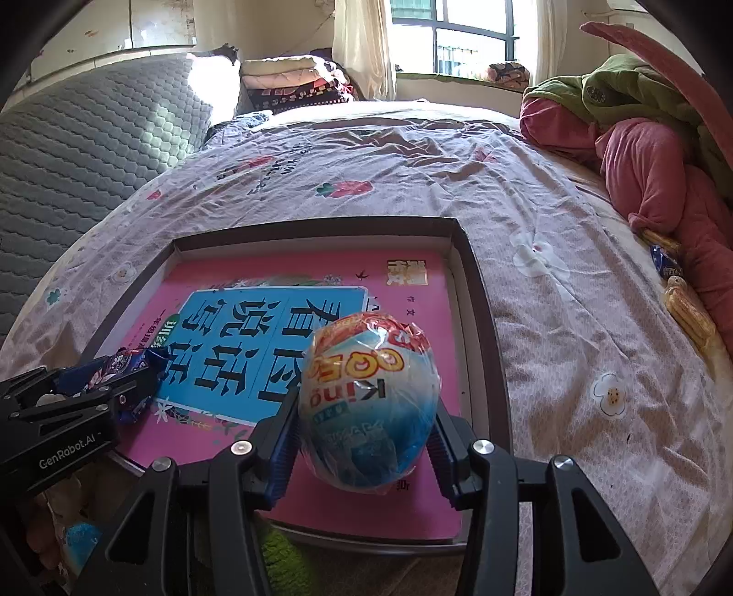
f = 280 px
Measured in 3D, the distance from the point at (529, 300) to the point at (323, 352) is 167 mm.
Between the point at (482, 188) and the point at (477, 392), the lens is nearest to the point at (477, 392).
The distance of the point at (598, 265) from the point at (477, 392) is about 222 mm.
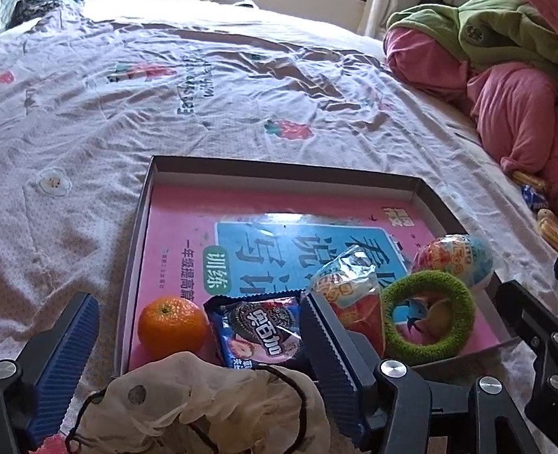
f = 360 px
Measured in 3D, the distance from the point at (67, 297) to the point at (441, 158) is 558 mm.
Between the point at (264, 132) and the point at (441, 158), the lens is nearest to the point at (264, 132).
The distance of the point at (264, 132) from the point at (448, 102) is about 695 mm.
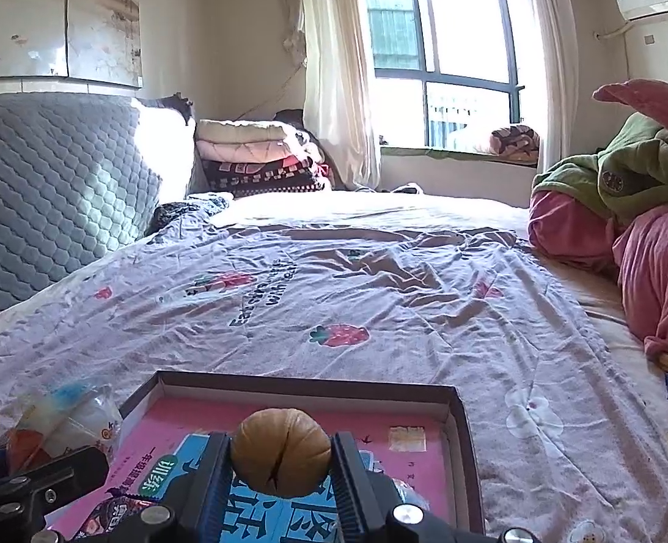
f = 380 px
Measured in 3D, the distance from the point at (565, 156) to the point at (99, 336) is 2975 mm.
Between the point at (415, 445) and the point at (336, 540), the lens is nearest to the point at (336, 540).
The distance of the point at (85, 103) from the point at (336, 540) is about 1375 mm.
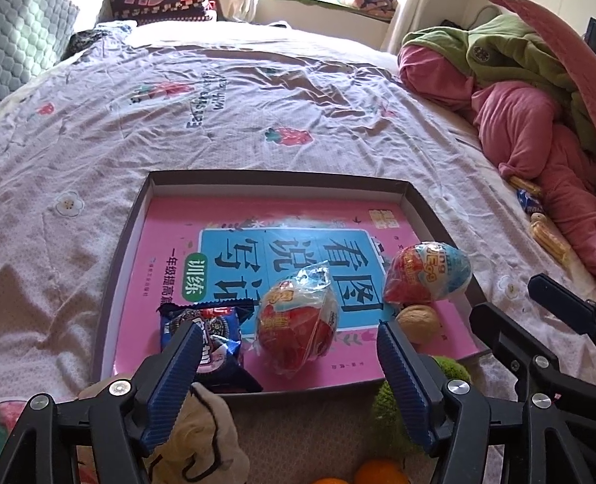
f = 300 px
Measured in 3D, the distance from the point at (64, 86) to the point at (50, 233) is 470 mm.
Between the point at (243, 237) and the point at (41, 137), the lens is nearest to the point at (243, 237).
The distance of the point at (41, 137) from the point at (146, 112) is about 179 mm.
